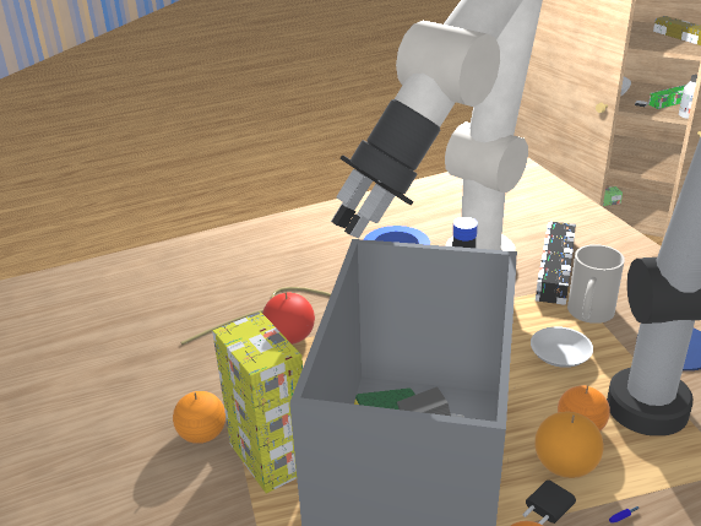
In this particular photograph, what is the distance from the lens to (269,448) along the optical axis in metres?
0.922

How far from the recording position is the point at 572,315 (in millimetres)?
1227

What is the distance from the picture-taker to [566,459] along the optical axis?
36.44 inches

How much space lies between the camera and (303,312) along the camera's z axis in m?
1.156

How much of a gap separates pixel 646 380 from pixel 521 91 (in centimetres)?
45.1

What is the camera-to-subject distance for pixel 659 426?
39.48 inches

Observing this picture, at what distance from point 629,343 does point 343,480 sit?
1.805 feet

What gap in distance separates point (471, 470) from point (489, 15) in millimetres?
560

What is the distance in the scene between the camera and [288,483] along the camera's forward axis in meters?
0.968

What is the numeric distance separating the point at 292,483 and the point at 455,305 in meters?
0.296

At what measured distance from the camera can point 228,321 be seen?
4.045ft

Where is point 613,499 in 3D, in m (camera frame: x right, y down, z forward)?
(0.300, 0.270, 0.936)

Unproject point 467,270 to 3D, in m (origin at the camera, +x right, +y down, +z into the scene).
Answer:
(0.142, 0.009, 0.993)

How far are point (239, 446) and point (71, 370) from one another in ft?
1.051

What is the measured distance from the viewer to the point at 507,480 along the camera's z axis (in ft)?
3.164

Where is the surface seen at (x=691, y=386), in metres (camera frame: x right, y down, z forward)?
(0.452, 0.164, 1.091)

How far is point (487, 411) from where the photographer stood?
105.8 centimetres
